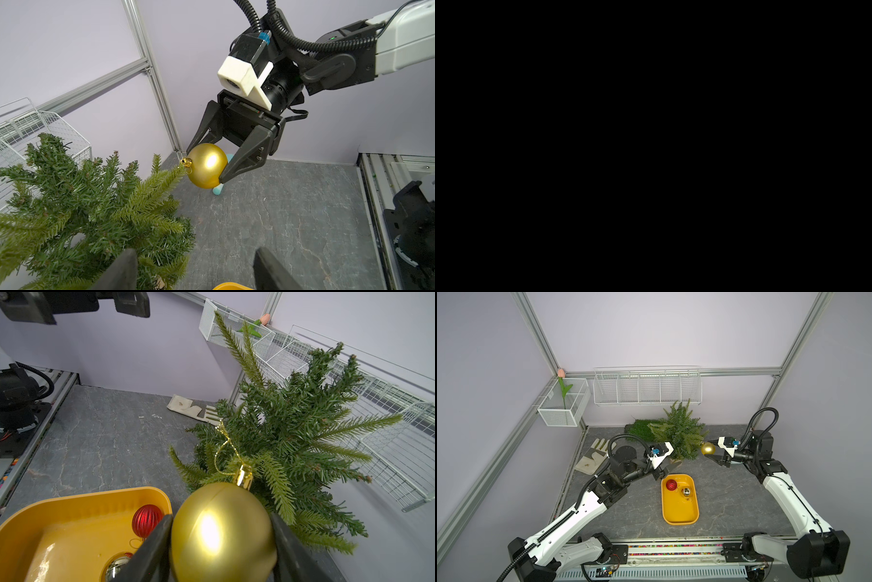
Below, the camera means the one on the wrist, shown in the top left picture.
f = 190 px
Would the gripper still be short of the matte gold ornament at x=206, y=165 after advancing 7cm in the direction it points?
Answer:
Yes
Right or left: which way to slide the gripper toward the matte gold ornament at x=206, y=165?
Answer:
Right
